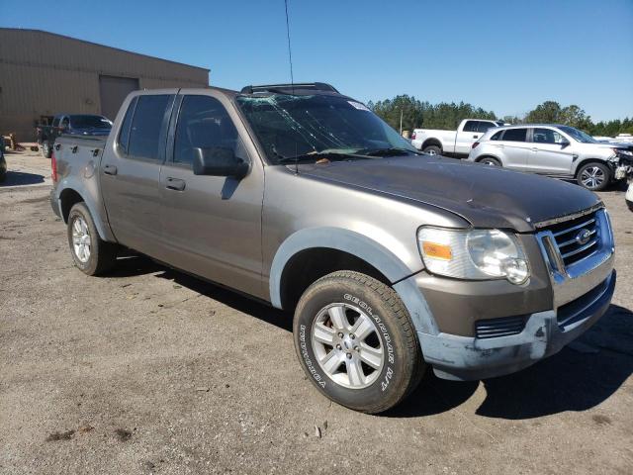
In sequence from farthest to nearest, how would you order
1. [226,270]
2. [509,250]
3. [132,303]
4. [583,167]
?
[583,167]
[132,303]
[226,270]
[509,250]

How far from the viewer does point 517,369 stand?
2.44 meters

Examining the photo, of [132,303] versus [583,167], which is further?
[583,167]

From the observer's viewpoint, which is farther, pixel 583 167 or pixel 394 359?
pixel 583 167

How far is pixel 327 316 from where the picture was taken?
2924 mm

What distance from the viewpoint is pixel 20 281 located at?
16.7 ft

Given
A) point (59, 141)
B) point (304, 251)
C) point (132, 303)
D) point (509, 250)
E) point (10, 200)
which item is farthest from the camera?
point (10, 200)

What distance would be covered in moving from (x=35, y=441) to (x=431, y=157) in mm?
3126

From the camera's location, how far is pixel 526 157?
13.5m

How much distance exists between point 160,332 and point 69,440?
1.39 meters

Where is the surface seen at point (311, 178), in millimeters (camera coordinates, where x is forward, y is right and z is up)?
(2973, -32, 349)

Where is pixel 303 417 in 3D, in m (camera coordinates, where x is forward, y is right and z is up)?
(2.81, -0.07, -1.01)

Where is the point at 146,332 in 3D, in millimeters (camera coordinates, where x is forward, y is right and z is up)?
(3928, -1331, -741)

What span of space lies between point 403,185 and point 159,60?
42.2 meters

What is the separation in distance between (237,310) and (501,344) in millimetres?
2555

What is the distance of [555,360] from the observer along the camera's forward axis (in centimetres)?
349

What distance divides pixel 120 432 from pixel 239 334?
1.34 metres

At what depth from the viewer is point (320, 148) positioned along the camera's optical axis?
11.4ft

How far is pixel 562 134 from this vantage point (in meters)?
13.2

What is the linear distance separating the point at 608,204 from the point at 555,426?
9143 millimetres

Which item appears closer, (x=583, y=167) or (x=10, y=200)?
(x=10, y=200)

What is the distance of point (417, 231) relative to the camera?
2.43 m

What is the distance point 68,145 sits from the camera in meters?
5.28
